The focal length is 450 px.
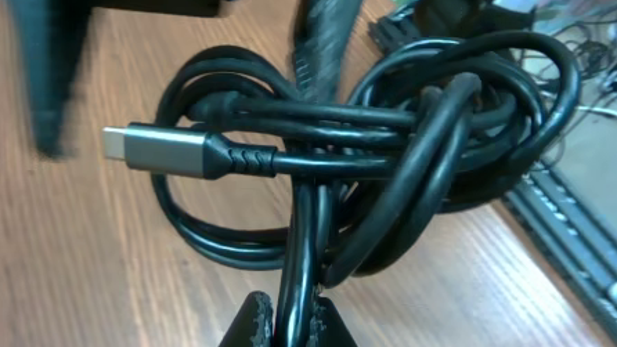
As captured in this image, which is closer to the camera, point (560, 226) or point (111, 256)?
point (560, 226)

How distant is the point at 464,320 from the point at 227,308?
21.4 centimetres

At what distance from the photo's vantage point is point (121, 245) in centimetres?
46.8

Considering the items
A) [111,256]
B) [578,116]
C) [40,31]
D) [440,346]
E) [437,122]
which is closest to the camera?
[437,122]

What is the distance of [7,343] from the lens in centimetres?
43.0

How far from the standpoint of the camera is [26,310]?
0.444 meters

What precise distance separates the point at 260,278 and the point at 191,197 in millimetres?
121

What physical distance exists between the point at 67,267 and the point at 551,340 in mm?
463

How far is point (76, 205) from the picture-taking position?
0.497 metres

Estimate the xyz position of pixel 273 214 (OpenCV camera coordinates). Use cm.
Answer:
(-3.7, 4.2, 46.8)

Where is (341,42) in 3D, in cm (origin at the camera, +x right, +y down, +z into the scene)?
(0.9, -3.7, 12.5)

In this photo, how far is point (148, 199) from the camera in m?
0.491

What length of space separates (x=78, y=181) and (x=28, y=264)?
0.101 metres

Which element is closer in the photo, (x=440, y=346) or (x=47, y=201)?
(x=440, y=346)

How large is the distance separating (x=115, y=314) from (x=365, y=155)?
0.412m

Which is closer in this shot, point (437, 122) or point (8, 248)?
point (437, 122)

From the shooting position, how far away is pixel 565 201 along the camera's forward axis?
425 mm

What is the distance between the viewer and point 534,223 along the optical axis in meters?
0.420

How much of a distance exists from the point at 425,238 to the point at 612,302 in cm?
15.8

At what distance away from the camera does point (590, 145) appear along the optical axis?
1.433m

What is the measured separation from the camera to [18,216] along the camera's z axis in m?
0.498

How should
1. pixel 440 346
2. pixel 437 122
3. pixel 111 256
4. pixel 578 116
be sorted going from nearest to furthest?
1. pixel 437 122
2. pixel 440 346
3. pixel 111 256
4. pixel 578 116

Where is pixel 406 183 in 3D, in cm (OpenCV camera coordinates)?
(1.9, 0.2, 9.1)
